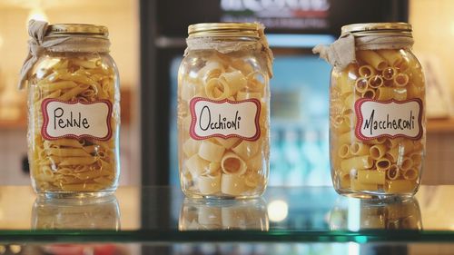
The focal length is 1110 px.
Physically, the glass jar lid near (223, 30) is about 0.09 m in length.
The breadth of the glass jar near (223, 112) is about 0.12 m.
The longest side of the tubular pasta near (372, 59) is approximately 0.04 m.
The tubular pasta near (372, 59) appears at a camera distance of 1.44 m.
